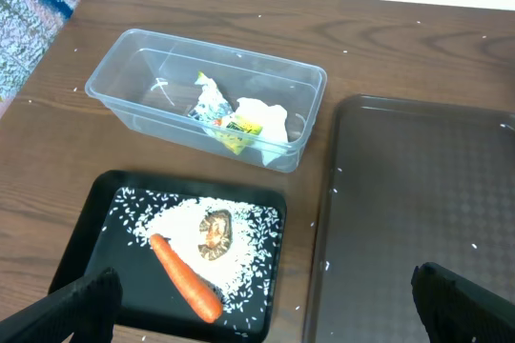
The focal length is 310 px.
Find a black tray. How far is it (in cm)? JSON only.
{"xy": [155, 310], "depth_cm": 38.4}
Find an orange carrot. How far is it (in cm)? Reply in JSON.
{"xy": [198, 294], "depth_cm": 36.5}
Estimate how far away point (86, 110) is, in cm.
53.1
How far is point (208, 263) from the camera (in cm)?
39.8
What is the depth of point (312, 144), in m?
0.473
